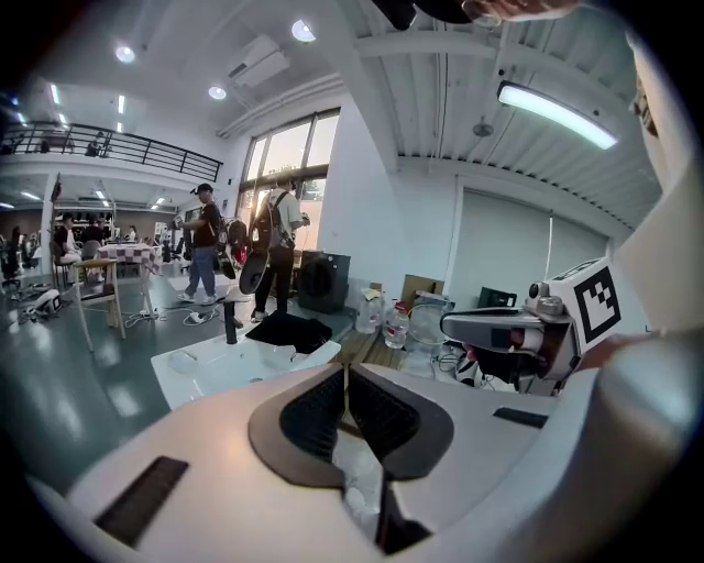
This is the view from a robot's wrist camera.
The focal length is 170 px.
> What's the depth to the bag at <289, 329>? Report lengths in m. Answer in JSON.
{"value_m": 0.71}
